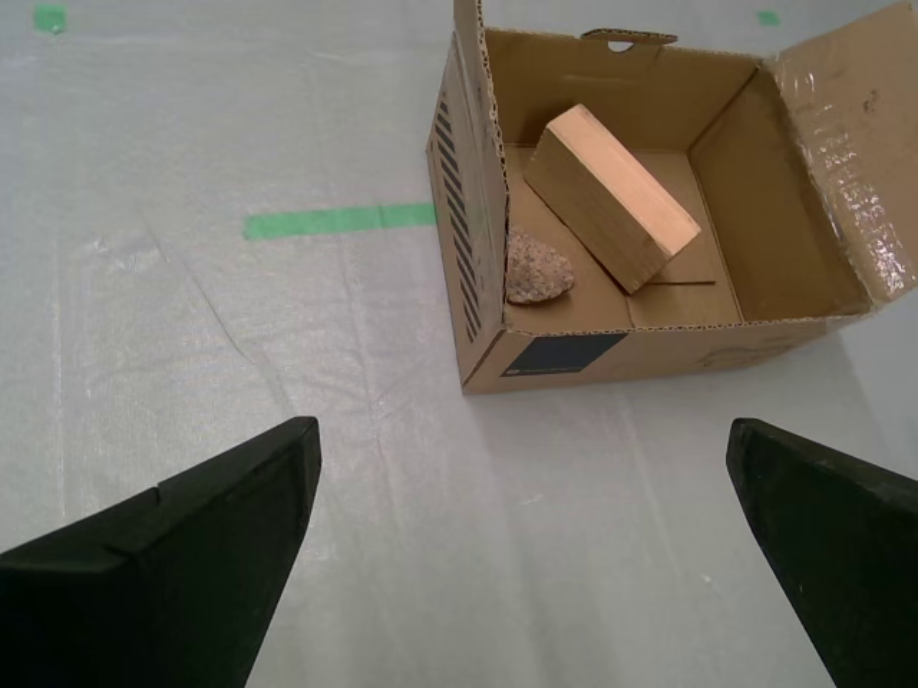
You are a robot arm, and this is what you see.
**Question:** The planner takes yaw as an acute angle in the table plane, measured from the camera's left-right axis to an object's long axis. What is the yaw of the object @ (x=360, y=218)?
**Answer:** 13 degrees.

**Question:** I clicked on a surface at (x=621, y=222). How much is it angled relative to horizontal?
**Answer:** 89 degrees.

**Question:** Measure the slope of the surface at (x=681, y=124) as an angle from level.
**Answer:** 89 degrees.

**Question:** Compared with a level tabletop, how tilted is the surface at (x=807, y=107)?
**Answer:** 56 degrees.

